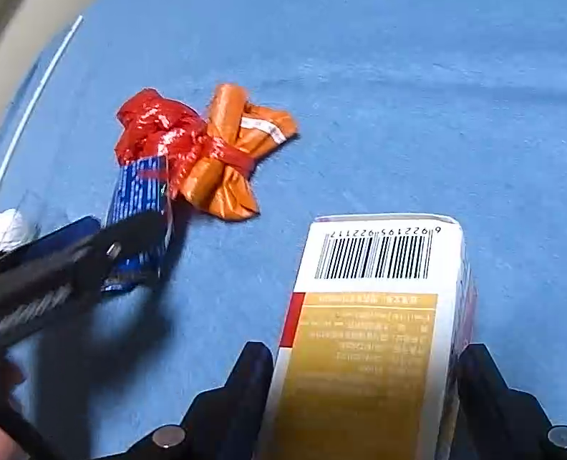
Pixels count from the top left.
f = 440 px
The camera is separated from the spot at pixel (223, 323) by 207 millimeters.
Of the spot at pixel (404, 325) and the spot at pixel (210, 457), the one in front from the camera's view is the spot at pixel (210, 457).
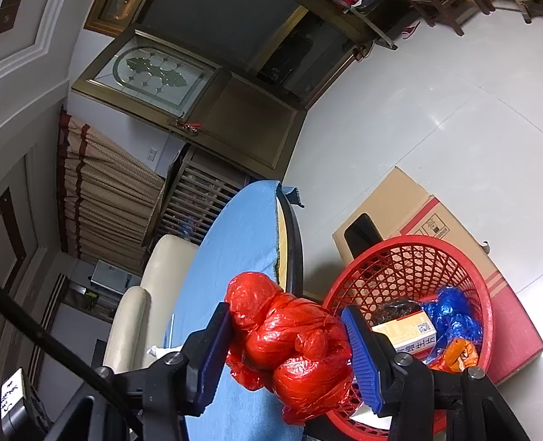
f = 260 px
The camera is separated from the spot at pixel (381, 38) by 1803 millimeters.
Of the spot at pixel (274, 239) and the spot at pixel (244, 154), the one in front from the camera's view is the spot at pixel (274, 239).
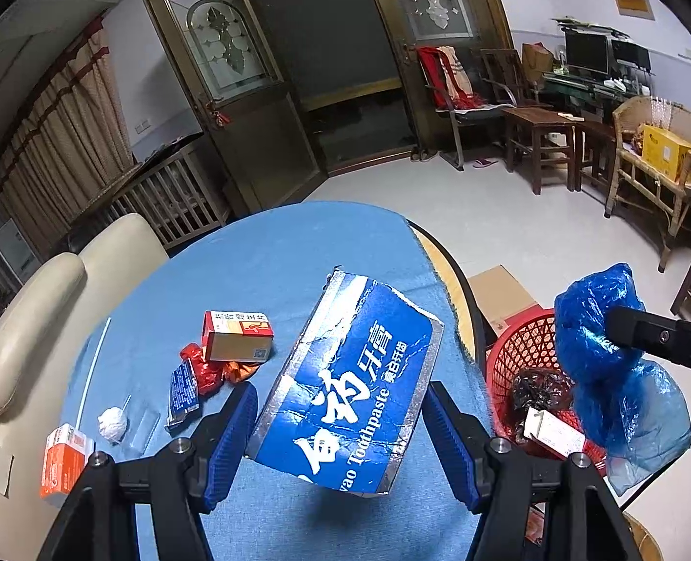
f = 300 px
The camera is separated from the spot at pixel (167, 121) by 2145 millimeters.
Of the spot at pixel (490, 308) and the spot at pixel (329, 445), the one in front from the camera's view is the spot at pixel (329, 445).
